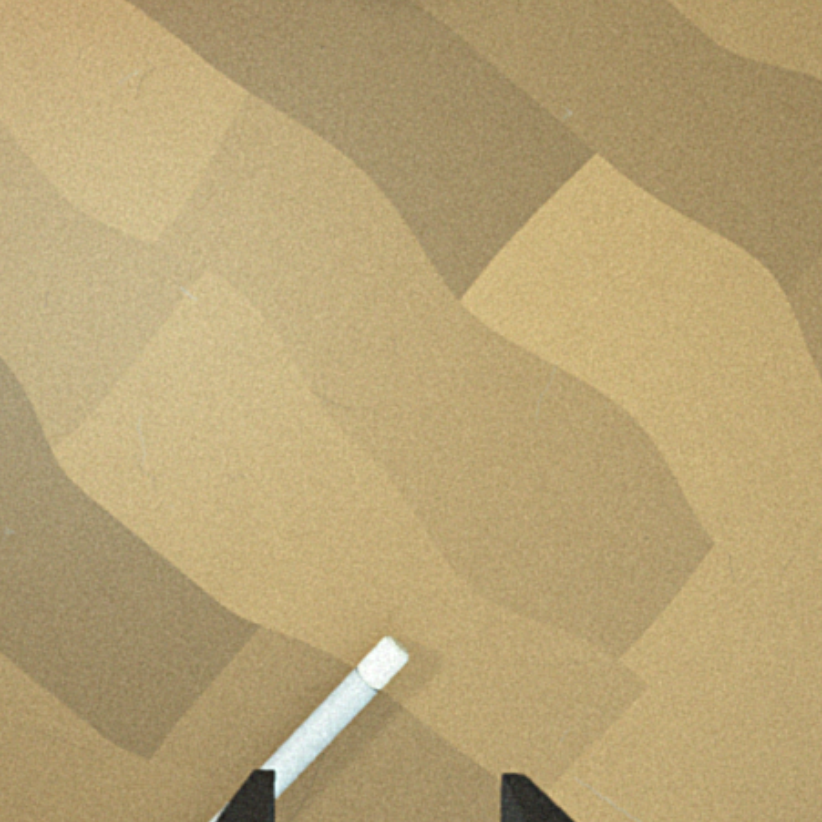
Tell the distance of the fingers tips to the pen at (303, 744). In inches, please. 3.0 in
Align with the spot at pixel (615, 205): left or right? right
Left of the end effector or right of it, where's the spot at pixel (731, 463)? right
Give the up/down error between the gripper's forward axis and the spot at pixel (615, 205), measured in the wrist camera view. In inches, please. up 4.5 in
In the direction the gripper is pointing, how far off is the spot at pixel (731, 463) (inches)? 3.0 in
